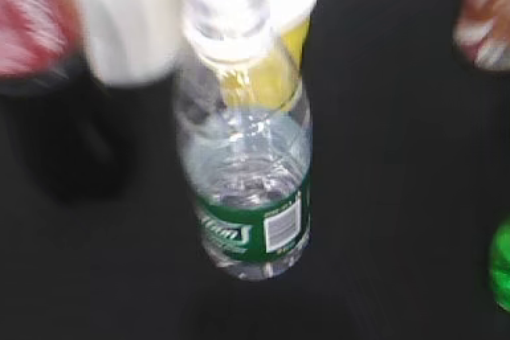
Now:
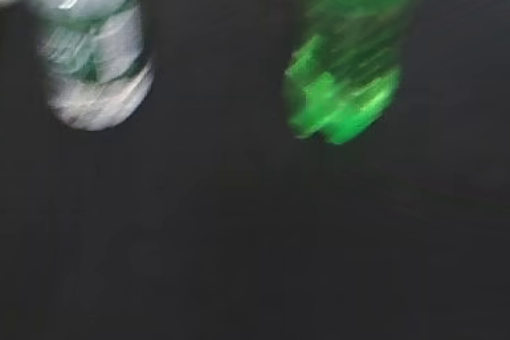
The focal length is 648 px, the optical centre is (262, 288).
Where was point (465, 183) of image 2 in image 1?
out of view
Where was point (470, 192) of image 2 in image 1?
out of view
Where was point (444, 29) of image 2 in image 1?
out of view
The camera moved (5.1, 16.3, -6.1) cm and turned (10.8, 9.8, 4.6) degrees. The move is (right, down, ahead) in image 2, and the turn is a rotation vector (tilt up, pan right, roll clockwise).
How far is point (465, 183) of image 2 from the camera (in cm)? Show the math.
In image 1: out of view, so can't triangulate
Depth ~ 37.1 cm
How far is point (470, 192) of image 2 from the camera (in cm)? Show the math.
In image 1: out of view, so can't triangulate
Depth ~ 36.7 cm
